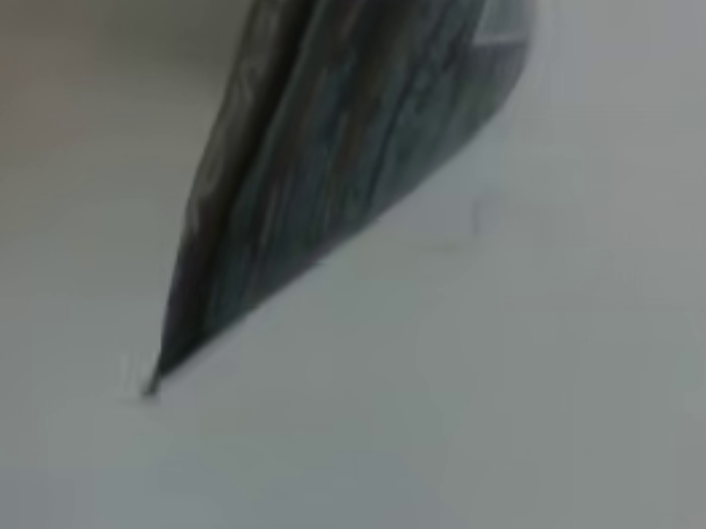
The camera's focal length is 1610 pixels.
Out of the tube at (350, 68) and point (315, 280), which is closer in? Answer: The tube at (350, 68)
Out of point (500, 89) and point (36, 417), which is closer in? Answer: Point (500, 89)
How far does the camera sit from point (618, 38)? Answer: Approximately 30.8 centimetres
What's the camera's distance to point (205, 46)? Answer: Approximately 32.2 centimetres
